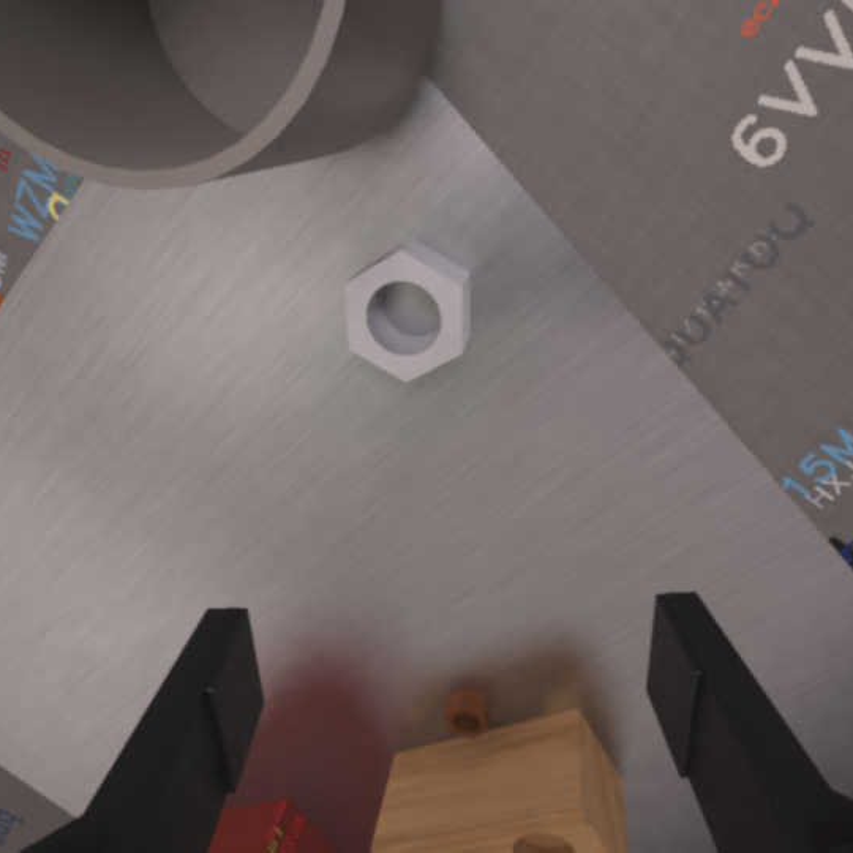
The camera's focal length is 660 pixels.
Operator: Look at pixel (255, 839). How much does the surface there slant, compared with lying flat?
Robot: 90°.
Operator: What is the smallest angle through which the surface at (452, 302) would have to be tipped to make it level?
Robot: 1°.
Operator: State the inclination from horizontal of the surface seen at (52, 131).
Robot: 90°.
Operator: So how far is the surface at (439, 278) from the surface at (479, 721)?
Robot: 7.0 inches.
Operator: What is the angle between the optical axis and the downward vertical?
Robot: 28°.
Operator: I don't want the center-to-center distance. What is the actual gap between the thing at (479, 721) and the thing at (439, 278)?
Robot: 5.4 inches.
